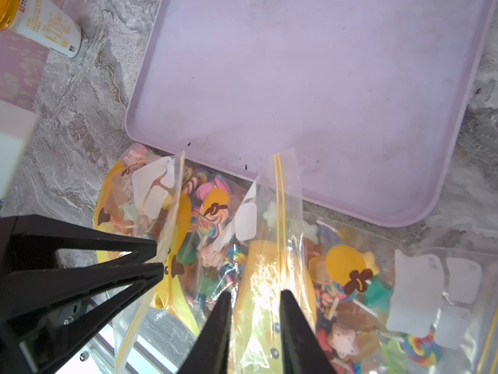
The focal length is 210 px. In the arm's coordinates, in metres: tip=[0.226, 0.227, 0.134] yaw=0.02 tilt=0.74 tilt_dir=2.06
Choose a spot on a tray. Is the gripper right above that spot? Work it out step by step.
Tray: pixel (343, 79)
Going straight down, the gripper lands at: (289, 271)
Offset right in the image ≈ 0.048 m
Offset up in the image ≈ 0.165 m
Image right, in the arm's axes = (cos(yaw), sin(yaw)) = (cos(0.02), sin(0.02)) = (1.000, 0.020)
Image up, in the arm's axes = (-sin(yaw), cos(yaw)) = (-0.020, 1.000)
Move = offset right × image right + offset up × image up = 0.048 × (1.000, 0.020) + 0.165 × (-0.020, 1.000) = (0.045, 0.166) m
New position = tip + move = (0.226, 0.227) + (0.045, 0.166) = (0.271, 0.393) m
Distance to move = √(0.045² + 0.166²) = 0.172 m
Lined up (within 0.02 m)? 0.172 ≥ 0.02, so no
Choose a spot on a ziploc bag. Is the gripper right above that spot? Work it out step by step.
Ziploc bag: pixel (432, 309)
Going straight down, the gripper lands at: (289, 271)
Offset right in the image ≈ 0.090 m
Offset up in the image ≈ -0.017 m
Image right, in the arm's axes = (cos(yaw), sin(yaw)) = (cos(0.02), sin(0.02)) = (1.000, 0.020)
Image up, in the arm's axes = (-sin(yaw), cos(yaw)) = (-0.020, 1.000)
Move = offset right × image right + offset up × image up = 0.090 × (1.000, 0.020) + (-0.017) × (-0.020, 1.000) = (0.090, -0.015) m
New position = tip + move = (0.226, 0.227) + (0.090, -0.015) = (0.316, 0.212) m
Distance to move = √(0.090² + (-0.015)²) = 0.091 m
Lined up (within 0.02 m)? 0.091 ≥ 0.02, so no
